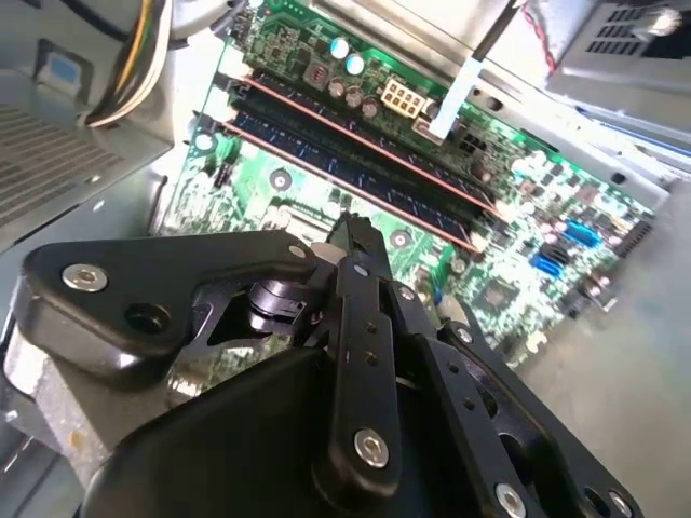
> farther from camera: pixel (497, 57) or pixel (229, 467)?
pixel (497, 57)
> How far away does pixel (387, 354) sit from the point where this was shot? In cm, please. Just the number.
9
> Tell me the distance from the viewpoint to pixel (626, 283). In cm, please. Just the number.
24
